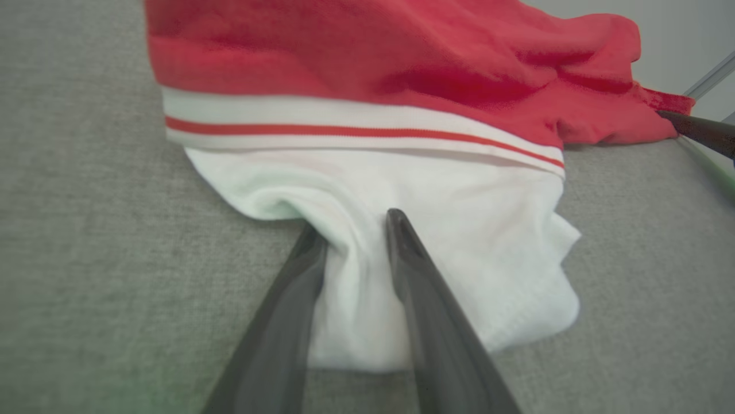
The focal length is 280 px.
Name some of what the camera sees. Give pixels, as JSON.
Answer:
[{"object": "white cloth", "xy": [459, 230]}]

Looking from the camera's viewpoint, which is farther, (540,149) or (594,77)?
(594,77)

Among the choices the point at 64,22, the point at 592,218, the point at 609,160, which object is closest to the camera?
the point at 64,22

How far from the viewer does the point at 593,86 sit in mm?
176

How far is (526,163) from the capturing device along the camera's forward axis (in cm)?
13.1

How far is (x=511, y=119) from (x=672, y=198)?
0.128 meters

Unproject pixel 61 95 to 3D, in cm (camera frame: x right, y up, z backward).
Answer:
(-10.4, 3.5, -8.9)

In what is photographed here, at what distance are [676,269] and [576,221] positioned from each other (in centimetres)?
6.0

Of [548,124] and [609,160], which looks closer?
[548,124]

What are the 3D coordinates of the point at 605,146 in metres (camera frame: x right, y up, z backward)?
(0.157, 0.035, -0.179)

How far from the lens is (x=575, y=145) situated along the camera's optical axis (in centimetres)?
17.0

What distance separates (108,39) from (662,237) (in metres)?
0.283

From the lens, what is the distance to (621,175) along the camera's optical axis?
16.6cm

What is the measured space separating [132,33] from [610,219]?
0.799 ft

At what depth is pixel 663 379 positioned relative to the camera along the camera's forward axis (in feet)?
0.337

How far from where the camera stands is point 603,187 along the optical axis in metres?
0.157

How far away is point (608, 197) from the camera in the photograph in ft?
0.502

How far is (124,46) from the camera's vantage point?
108 millimetres
